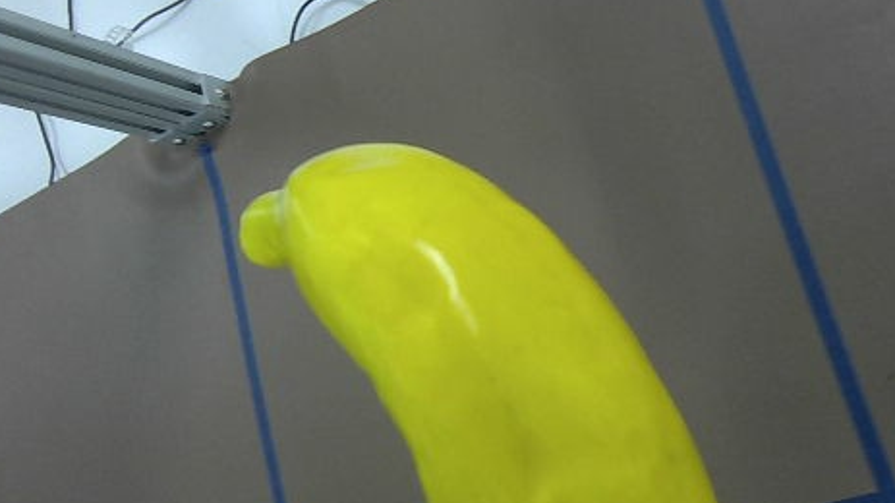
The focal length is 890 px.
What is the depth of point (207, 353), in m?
0.67
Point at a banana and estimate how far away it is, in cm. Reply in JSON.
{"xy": [569, 492], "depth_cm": 12.4}
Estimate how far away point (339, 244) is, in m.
0.14
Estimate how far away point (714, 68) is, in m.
0.52
